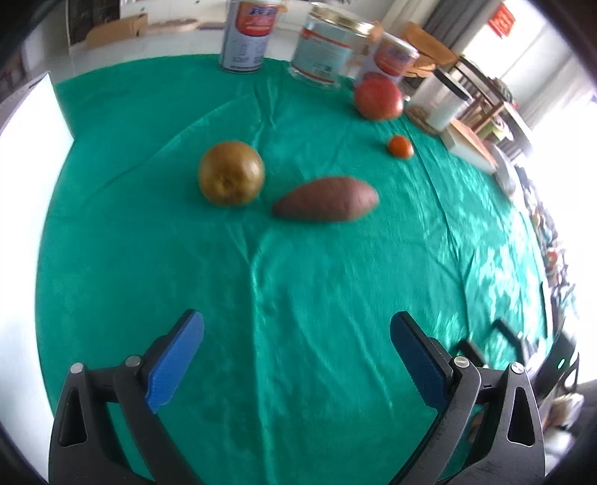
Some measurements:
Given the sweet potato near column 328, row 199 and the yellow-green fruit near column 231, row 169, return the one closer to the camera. the yellow-green fruit
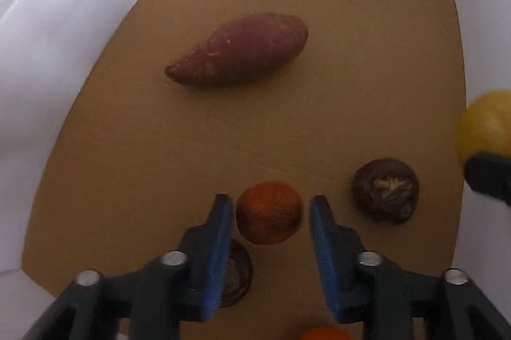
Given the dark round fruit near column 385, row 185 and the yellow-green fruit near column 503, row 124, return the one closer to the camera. the yellow-green fruit
